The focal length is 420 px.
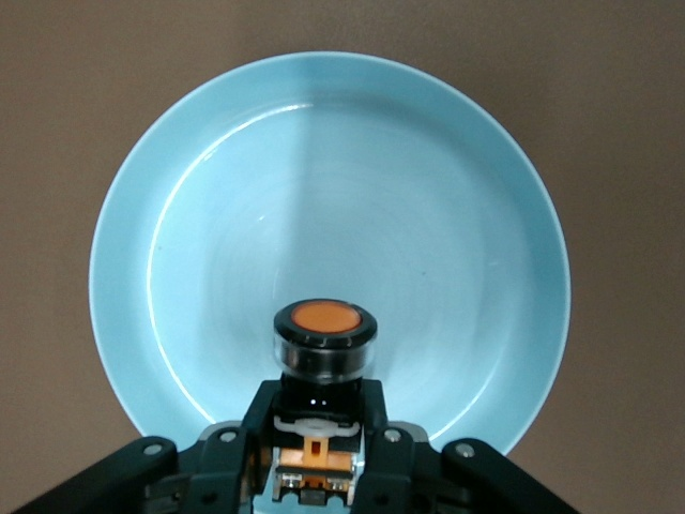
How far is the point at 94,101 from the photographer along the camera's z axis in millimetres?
176

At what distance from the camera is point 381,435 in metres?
0.118

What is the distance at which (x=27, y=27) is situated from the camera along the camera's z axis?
174 mm

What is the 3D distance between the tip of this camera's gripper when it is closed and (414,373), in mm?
43

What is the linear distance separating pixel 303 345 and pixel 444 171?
8.7 cm

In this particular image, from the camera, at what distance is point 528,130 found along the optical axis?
167 mm

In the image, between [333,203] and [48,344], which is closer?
[333,203]

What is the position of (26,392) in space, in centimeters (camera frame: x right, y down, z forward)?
(-15.0, 6.2, 19.4)

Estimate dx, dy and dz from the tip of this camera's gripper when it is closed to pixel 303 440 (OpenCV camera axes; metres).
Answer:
(-0.003, -0.006, -0.034)

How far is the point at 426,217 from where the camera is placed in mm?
166

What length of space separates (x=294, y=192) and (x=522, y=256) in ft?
0.307

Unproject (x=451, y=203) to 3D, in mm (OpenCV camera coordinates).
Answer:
(42, -23, 164)

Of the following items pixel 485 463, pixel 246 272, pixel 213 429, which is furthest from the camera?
pixel 246 272

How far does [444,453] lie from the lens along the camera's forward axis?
0.358ft

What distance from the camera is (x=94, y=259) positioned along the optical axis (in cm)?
16.4

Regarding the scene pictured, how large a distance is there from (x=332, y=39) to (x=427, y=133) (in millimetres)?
56

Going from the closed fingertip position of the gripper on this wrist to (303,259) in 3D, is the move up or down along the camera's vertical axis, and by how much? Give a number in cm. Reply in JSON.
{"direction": "up", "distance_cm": 6.3}

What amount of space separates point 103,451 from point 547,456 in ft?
0.672

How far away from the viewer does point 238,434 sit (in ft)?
0.387

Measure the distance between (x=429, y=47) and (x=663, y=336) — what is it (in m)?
0.154

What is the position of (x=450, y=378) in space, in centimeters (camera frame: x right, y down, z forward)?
(4.4, 4.9, 17.3)

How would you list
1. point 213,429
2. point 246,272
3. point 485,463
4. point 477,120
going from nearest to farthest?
point 485,463, point 213,429, point 477,120, point 246,272

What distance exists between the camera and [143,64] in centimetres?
17.3

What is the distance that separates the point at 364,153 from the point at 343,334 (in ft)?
0.240

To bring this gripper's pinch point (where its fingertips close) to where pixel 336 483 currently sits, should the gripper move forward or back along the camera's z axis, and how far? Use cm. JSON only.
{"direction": "back", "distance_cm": 3.6}

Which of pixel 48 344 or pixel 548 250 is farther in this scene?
pixel 48 344

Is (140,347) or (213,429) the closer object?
(213,429)
